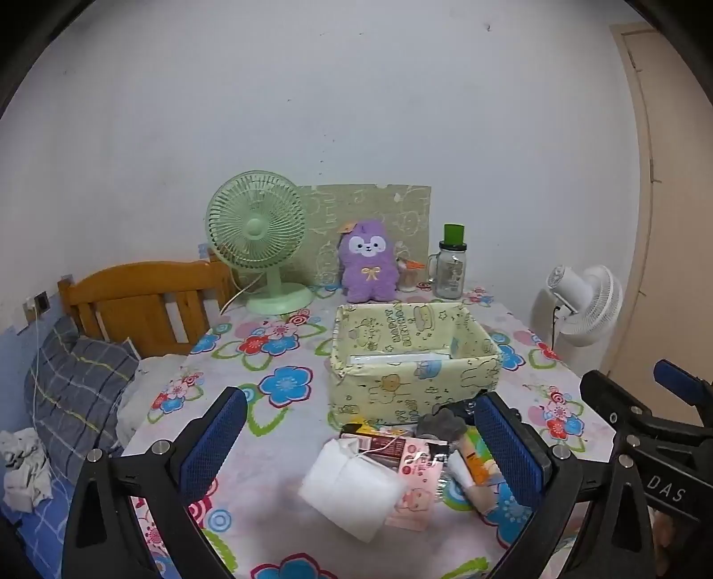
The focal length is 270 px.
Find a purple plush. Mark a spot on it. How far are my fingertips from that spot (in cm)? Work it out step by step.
Where the fingertips would meet: pixel (358, 382), depth ≈ 13.1 cm
Purple plush: pixel (370, 276), depth ≈ 64.8 cm
Forward = object depth - fingertip depth = 64.8 - 13.1 = 51.7 cm
Right of the fingertips ≈ 2.6 cm
Down from the fingertips ≈ -11.7 cm
Straight-line distance = √(forward² + right² + down²) = √(51.7² + 2.6² + (-11.7)²) = 53.1 cm
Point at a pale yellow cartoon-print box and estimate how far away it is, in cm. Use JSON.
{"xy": [395, 393], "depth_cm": 28.9}
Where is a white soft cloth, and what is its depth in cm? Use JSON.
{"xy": [154, 373], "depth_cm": 52.7}
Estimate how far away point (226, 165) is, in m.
0.621
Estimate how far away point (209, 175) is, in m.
0.625
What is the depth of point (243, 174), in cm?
45.1
